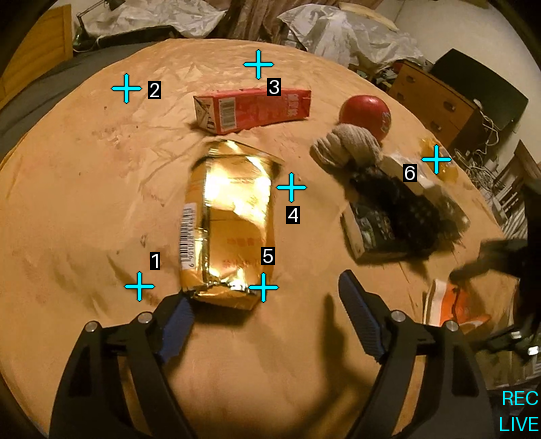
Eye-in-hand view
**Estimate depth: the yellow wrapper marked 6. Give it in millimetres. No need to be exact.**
282 millimetres

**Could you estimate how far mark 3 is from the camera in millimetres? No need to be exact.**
446 millimetres

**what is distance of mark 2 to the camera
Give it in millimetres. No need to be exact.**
236 millimetres

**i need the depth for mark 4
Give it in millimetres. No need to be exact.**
165 millimetres

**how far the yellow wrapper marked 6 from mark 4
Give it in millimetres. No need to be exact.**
325 millimetres

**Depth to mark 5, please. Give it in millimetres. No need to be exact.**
96 millimetres

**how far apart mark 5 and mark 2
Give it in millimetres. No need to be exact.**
393 millimetres

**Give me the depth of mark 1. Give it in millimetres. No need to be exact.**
94 millimetres

